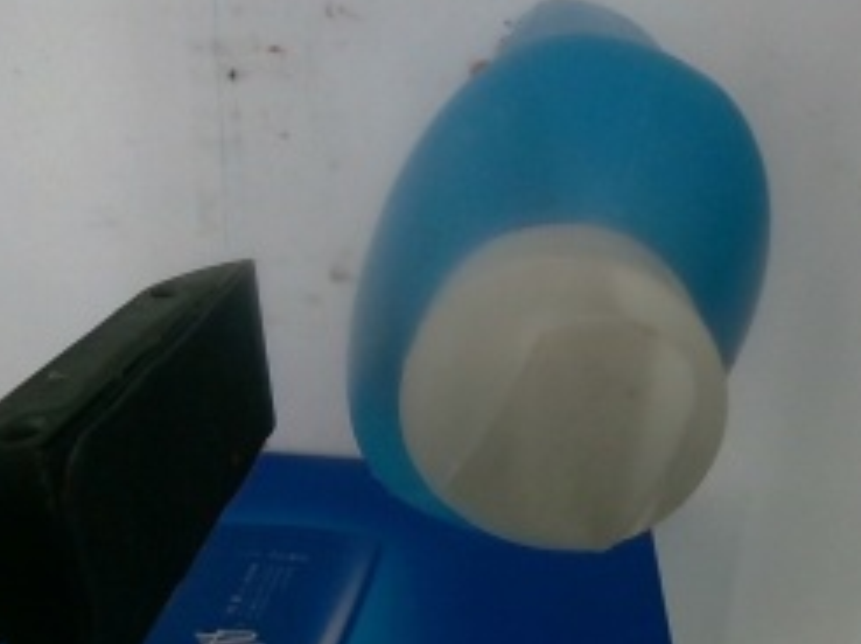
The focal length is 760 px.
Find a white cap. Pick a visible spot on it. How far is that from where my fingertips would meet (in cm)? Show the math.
Where the fingertips would meet: pixel (601, 293), depth ≈ 11.4 cm
White cap: pixel (565, 372), depth ≈ 6.6 cm
Forward = object depth - fingertip depth = 6.6 - 11.4 = -4.8 cm
Right of the fingertips ≈ -0.7 cm
Down from the fingertips ≈ 0.4 cm
Total distance = sqrt(forward^2 + right^2 + down^2) = sqrt((-4.8)^2 + (-0.7)^2 + 0.4^2) = 4.9 cm
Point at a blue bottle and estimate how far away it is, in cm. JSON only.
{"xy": [568, 253], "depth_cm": 7.5}
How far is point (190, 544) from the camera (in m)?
0.078
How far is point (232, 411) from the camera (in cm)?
8.6
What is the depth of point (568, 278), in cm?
7.1
